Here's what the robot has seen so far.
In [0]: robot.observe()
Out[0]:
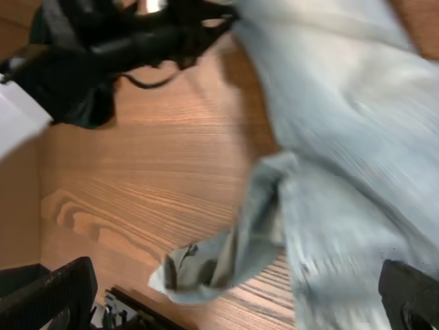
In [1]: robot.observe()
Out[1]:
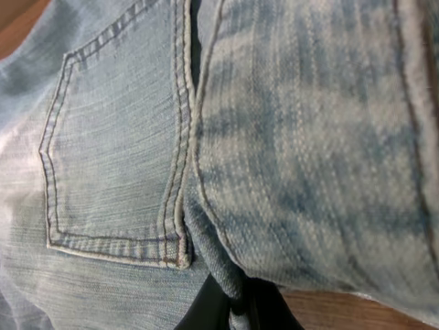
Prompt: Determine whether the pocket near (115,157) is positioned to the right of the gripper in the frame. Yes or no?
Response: no

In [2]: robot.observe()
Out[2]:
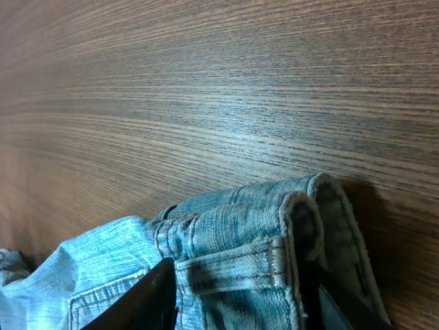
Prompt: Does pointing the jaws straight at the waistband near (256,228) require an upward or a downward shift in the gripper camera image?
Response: It has to go up to point at the waistband near (256,228).

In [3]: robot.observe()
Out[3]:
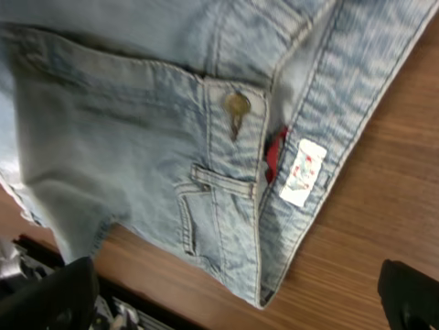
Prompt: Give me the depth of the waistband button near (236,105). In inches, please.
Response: Approximately 7.4 inches.

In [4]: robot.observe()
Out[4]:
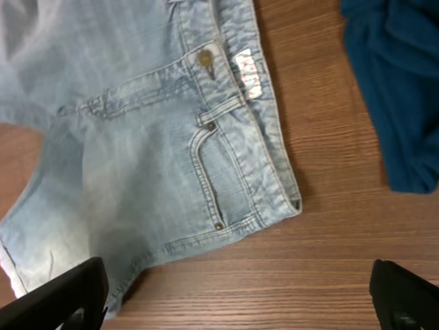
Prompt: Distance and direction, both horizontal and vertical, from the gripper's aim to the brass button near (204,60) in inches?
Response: It needs 1.8 inches to the left and 1.6 inches up.

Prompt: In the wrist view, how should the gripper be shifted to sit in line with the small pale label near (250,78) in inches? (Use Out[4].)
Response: Move 0.1 inches to the right and 0.9 inches up.

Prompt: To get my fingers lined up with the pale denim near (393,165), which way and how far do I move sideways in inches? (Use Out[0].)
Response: About 5.9 inches to the right, I think.

